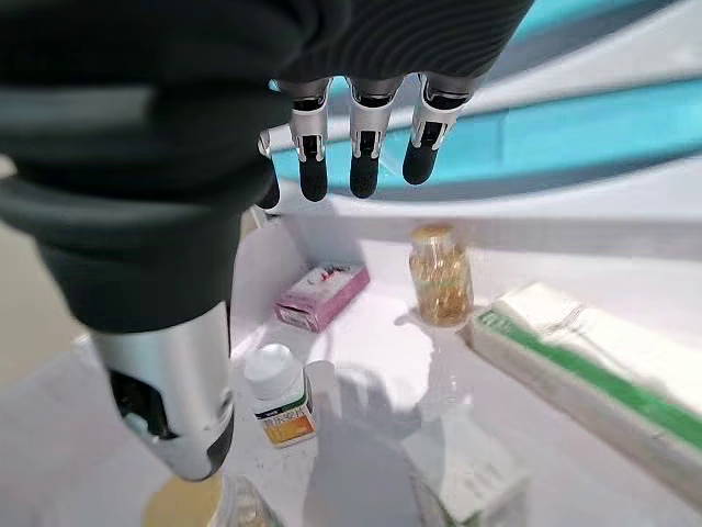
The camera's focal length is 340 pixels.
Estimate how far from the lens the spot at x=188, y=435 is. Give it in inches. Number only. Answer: 2.8
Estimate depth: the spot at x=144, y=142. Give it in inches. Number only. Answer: 1.6
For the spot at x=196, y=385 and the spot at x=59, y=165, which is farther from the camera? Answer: spot at x=196, y=385
